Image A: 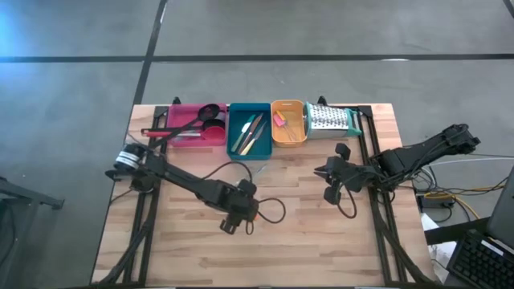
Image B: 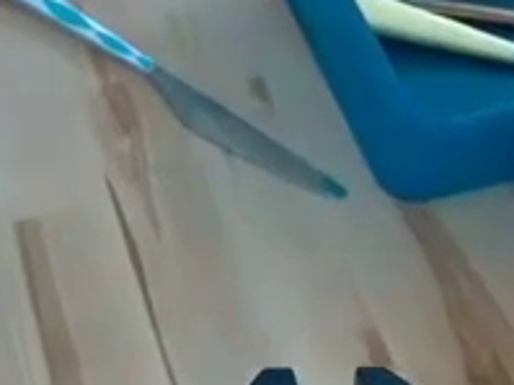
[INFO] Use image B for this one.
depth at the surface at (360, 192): 382 mm
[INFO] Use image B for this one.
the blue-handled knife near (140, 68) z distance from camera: 411 mm
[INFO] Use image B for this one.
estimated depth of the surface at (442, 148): 340 mm
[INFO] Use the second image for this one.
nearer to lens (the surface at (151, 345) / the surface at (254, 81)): The surface at (151, 345)
